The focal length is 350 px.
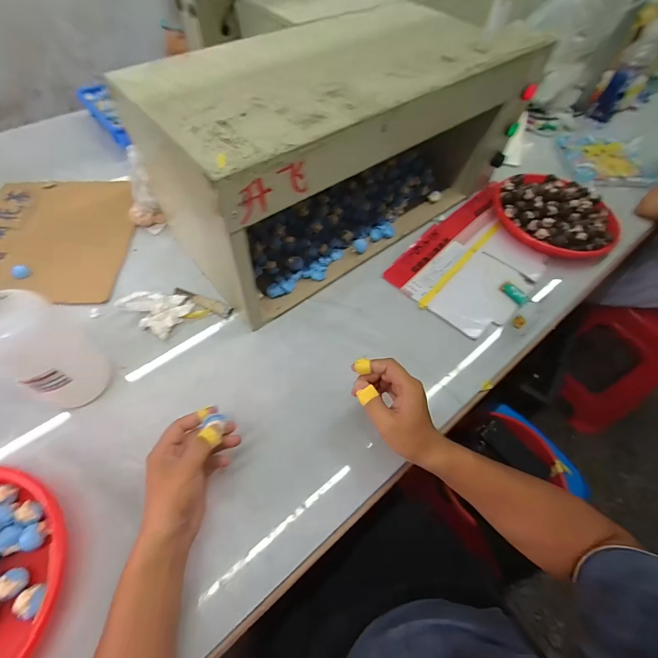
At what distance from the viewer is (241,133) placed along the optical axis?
1.286ft

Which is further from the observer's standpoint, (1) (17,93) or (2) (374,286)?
(1) (17,93)

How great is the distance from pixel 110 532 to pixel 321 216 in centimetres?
60.0

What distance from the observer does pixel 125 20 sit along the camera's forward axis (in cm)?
157.1

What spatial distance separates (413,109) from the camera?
457mm

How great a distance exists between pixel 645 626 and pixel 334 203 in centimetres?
75.1

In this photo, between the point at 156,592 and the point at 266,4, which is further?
the point at 266,4

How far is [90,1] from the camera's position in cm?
143.1

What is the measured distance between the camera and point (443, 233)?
0.705 metres

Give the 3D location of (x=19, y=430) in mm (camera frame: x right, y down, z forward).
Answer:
(-433, 141, 483)

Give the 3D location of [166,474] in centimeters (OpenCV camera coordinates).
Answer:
(-17.7, 15.8, 37.5)

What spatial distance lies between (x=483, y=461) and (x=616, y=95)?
1.057 meters

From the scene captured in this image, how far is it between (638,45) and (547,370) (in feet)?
2.699

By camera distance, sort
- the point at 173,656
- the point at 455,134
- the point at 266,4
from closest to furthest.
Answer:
the point at 173,656, the point at 266,4, the point at 455,134

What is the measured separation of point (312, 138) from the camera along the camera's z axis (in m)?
0.396

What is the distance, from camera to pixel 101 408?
50.1 cm

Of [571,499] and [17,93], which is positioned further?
[17,93]

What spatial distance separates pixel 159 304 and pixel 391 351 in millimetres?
382

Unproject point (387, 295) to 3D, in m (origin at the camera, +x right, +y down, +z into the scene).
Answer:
(0.105, -0.060, 0.618)

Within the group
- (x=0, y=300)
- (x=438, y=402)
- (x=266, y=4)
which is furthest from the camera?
(x=266, y=4)

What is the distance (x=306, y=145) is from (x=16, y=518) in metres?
0.537

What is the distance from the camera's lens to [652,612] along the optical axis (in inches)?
13.74

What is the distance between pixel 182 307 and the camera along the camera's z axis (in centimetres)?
57.8
